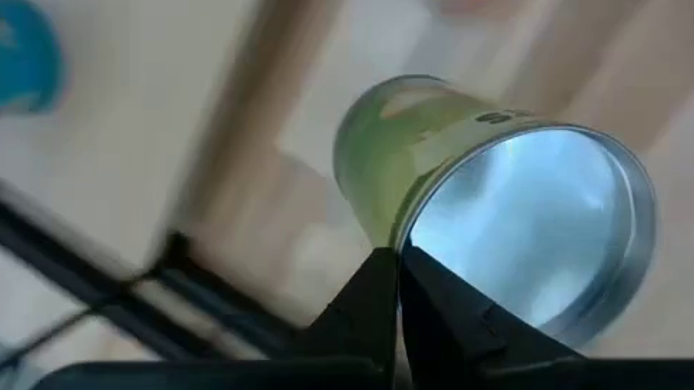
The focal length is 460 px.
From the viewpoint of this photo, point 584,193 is 12.9 centimeters away.
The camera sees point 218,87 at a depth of 23.8 centimeters.
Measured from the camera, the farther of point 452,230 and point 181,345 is point 181,345.
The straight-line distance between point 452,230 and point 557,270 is 3.3 centimeters.
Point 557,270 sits 13.7 centimeters from the camera.
